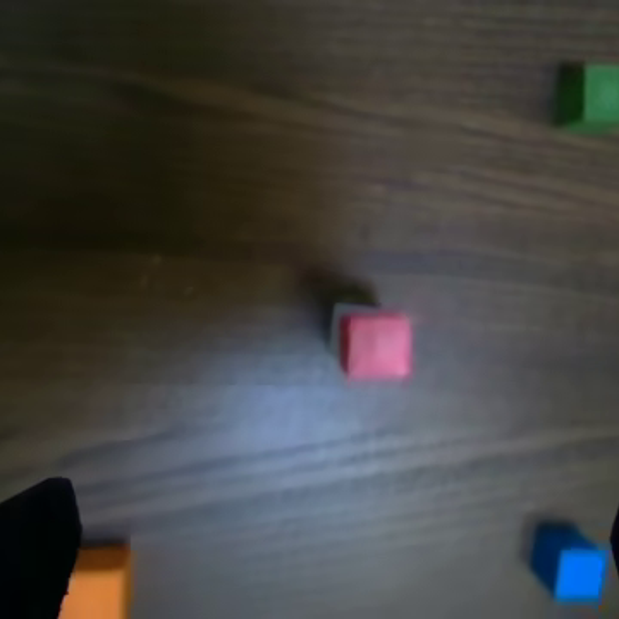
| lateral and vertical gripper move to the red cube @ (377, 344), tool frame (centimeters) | right: 0.8 / down: 4.7 |
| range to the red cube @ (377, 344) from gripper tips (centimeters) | 14.8 |
